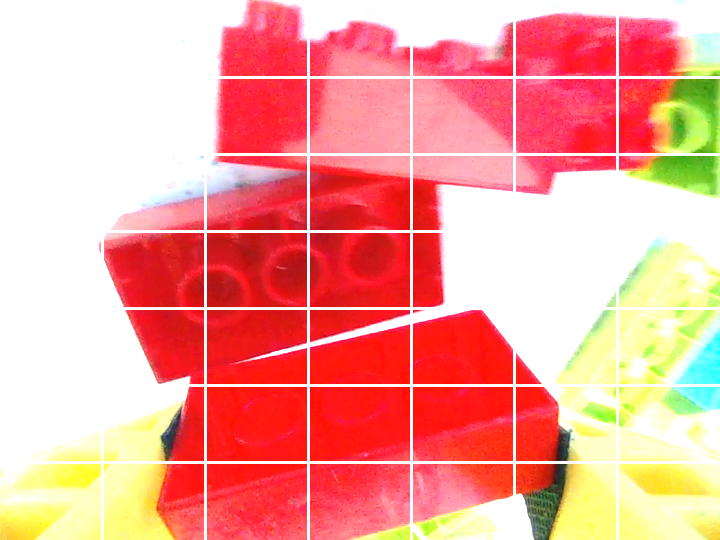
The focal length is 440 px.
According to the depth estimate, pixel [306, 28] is 9 cm from the camera.
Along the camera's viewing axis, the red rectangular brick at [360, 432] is 7 cm out.
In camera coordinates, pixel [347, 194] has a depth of 8 cm.
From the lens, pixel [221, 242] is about 8 cm away.
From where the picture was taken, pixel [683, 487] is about 6 cm away.
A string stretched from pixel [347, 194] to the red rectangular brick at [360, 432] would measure 4 cm.
